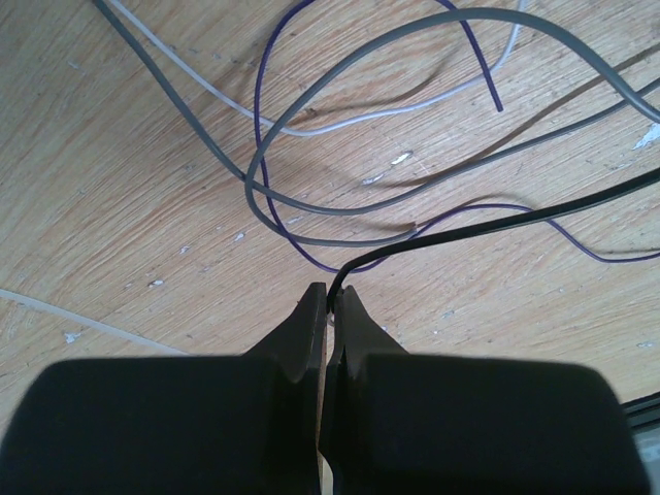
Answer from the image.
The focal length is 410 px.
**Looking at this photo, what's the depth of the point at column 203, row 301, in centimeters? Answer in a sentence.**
It's 21.0 centimetres away.

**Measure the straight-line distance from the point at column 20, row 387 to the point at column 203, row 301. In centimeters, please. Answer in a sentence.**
I'd say 14.2 centimetres.

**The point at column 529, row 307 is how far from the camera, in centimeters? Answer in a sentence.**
It's 23.3 centimetres away.

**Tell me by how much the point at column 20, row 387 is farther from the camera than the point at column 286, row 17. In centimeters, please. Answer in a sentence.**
Depth difference is 11.7 centimetres.

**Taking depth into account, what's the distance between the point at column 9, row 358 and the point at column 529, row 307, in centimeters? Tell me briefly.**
About 30.0 centimetres.

